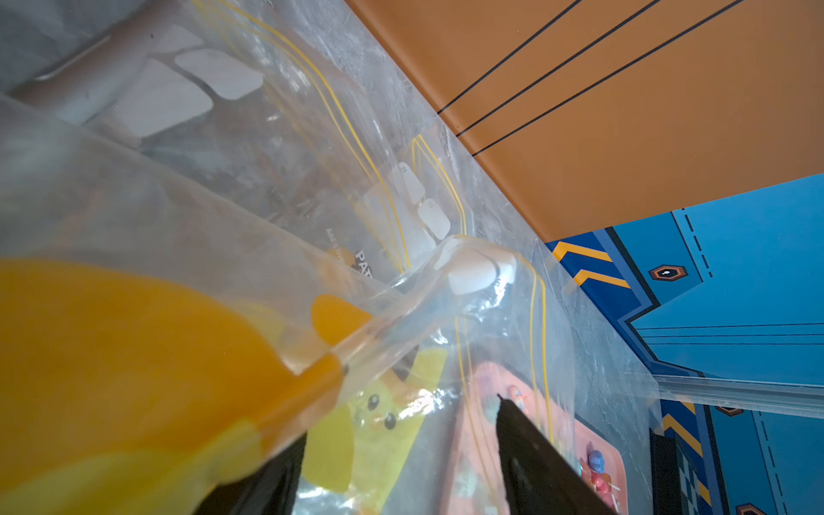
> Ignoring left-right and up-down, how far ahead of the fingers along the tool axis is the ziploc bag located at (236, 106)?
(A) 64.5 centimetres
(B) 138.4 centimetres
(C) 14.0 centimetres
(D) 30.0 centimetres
(C)
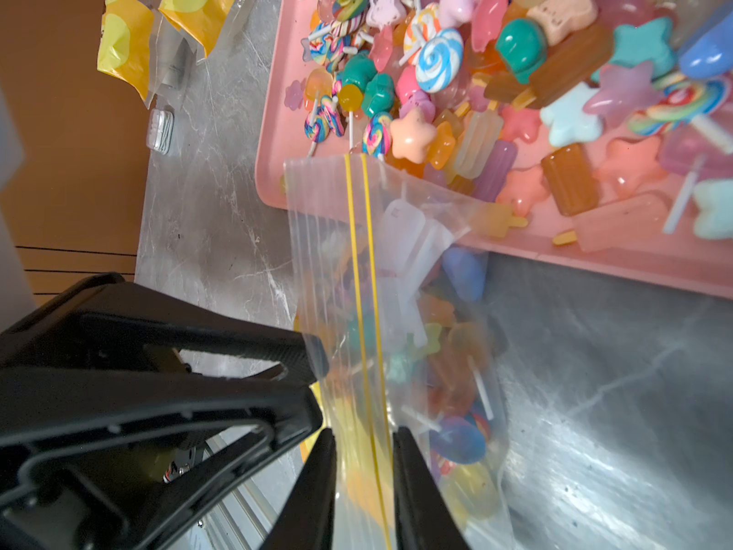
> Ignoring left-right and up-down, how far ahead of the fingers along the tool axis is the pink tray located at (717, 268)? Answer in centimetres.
2.9 centimetres
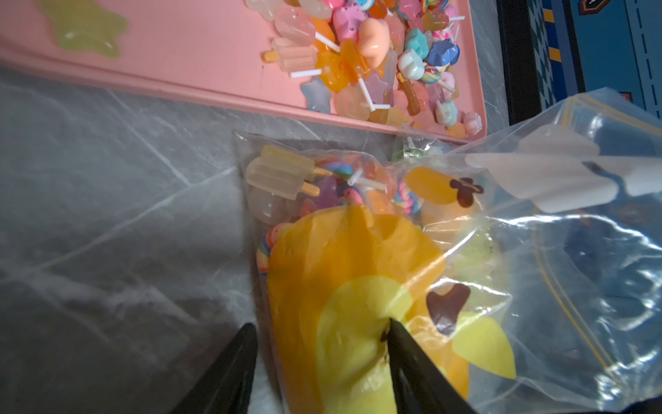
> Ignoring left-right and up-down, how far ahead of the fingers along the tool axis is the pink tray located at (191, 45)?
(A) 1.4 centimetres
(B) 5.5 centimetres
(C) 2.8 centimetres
(B)
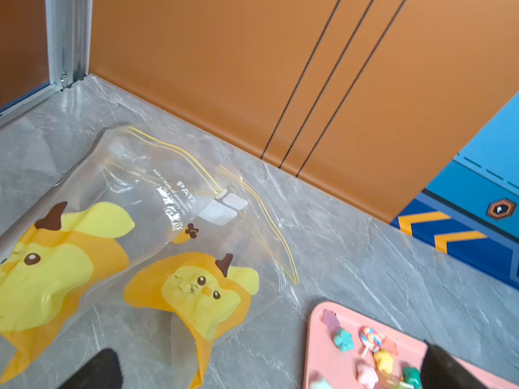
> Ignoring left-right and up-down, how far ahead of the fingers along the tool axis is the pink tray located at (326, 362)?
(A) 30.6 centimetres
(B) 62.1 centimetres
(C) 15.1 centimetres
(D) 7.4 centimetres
(C)
